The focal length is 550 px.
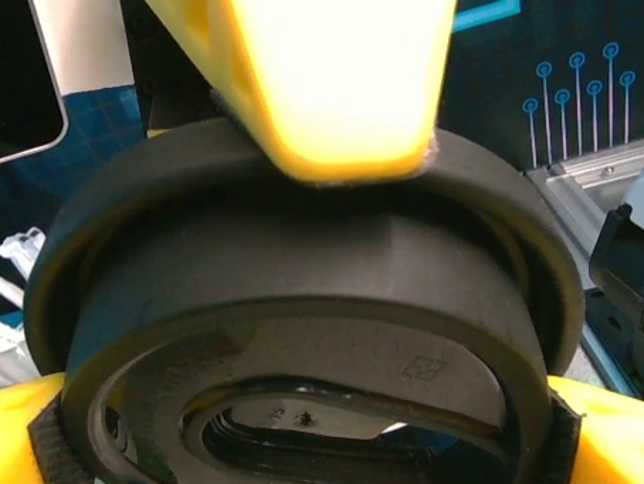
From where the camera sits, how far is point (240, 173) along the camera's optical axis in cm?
6.4

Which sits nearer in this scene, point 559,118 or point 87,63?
point 87,63

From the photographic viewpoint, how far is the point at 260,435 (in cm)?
9.8

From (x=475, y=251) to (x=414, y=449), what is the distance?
0.050 meters

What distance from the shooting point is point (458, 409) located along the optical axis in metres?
0.085

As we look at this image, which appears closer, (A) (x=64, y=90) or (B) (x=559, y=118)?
(A) (x=64, y=90)

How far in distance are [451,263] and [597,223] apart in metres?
0.584

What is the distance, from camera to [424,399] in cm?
8.4

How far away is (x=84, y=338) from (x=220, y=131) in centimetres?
3.2

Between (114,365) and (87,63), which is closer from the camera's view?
(114,365)

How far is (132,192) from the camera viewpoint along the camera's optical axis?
6.6 centimetres

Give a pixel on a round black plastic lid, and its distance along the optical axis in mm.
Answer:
(312, 332), 73 mm

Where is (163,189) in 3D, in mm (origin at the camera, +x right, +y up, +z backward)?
(-19, 6, -65)

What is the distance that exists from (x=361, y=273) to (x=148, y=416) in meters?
0.045

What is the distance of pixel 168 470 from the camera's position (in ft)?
0.318

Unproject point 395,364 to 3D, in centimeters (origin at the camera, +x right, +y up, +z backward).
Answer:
(1.0, -1.7, -7.8)

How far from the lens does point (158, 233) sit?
0.229 feet

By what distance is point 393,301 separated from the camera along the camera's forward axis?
2.45 inches
